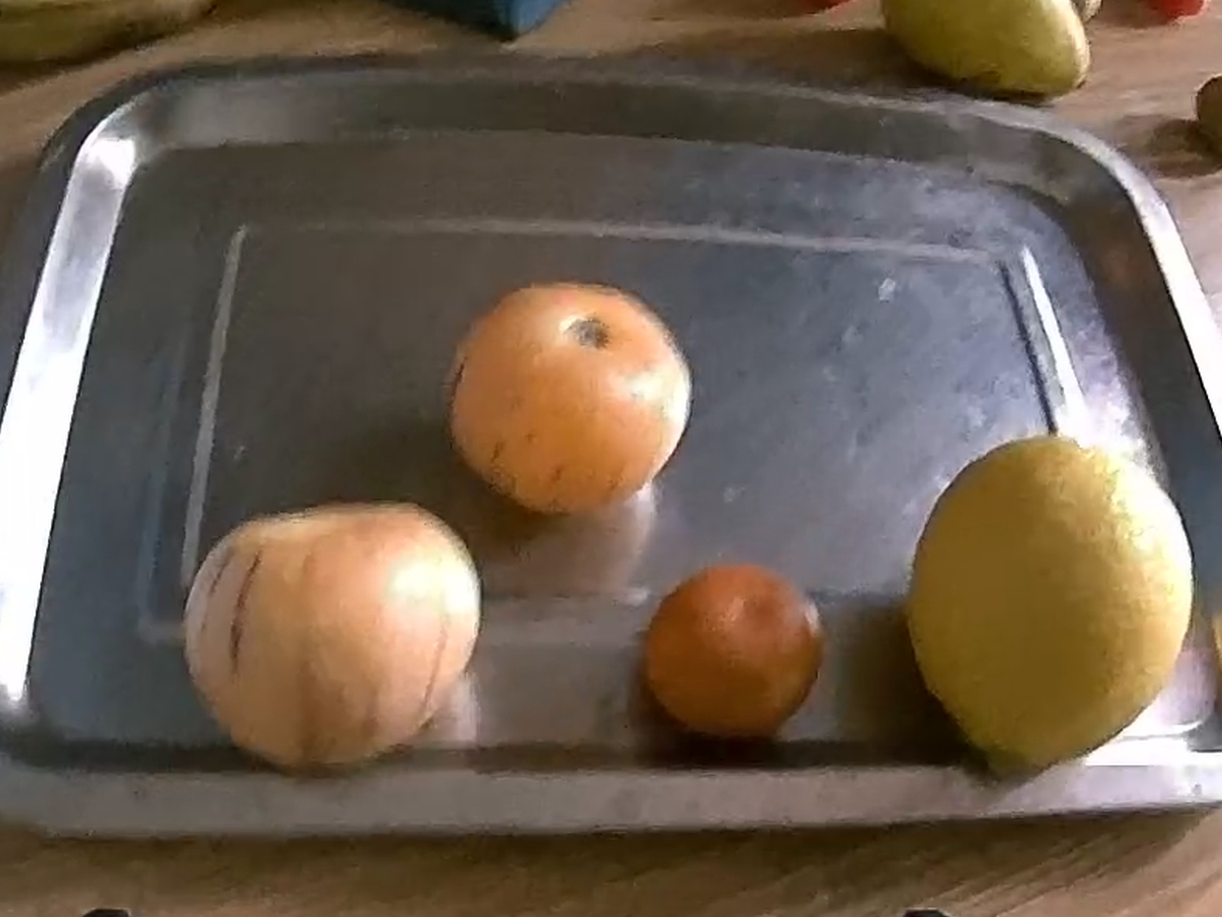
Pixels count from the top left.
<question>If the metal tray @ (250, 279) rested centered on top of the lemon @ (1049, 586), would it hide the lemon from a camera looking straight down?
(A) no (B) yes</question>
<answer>B</answer>
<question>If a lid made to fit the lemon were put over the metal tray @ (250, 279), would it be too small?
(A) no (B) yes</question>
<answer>B</answer>
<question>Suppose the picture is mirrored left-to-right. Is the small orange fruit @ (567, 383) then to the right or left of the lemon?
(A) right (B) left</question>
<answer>A</answer>
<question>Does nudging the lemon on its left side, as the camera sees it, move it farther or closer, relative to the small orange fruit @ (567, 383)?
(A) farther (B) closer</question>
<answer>A</answer>
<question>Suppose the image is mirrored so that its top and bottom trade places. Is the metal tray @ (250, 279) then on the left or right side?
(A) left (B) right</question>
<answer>A</answer>
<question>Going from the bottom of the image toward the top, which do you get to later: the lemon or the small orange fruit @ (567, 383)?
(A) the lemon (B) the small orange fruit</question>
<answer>B</answer>
